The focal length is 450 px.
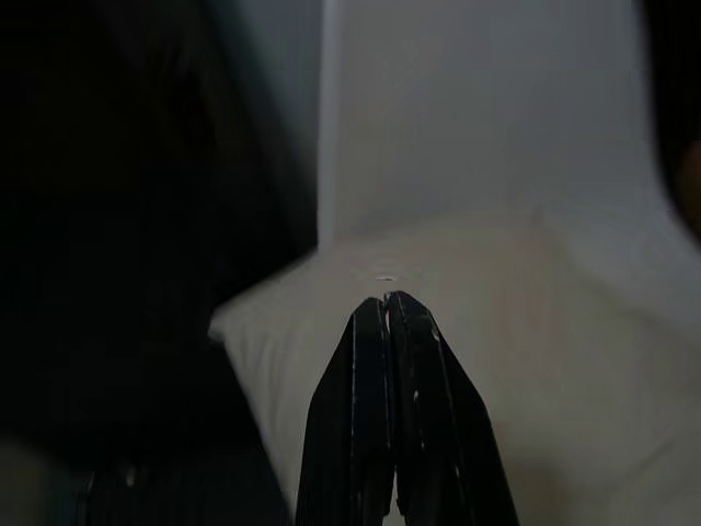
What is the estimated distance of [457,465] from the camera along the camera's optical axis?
0.065m

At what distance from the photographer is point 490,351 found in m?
0.333

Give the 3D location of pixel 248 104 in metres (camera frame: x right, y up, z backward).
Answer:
(-0.205, 0.302, -0.853)

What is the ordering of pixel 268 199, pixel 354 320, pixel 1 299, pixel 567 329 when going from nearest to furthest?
pixel 354 320 → pixel 567 329 → pixel 1 299 → pixel 268 199

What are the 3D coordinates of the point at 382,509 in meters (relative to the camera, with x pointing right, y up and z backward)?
(0.004, -0.037, -0.067)

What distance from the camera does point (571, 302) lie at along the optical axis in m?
0.375

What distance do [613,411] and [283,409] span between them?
0.245 metres

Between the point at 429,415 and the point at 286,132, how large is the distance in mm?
868

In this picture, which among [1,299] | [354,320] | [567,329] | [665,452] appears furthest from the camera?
[1,299]

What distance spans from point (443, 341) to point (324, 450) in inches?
1.20

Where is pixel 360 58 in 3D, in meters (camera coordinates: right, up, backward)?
(0.006, 0.194, -0.424)

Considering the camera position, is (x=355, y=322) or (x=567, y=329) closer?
(x=355, y=322)

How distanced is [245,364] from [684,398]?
13.94 inches

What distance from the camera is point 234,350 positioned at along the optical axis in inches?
17.66

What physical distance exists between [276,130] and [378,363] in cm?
85.9

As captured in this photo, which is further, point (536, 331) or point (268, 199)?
point (268, 199)

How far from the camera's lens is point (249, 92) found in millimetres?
842

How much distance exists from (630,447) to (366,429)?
29.2 cm

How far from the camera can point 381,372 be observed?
0.078 m

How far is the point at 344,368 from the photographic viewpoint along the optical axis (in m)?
0.080

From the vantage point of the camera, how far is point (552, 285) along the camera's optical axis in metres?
0.391

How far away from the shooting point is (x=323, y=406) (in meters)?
0.076

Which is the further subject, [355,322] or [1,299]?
[1,299]
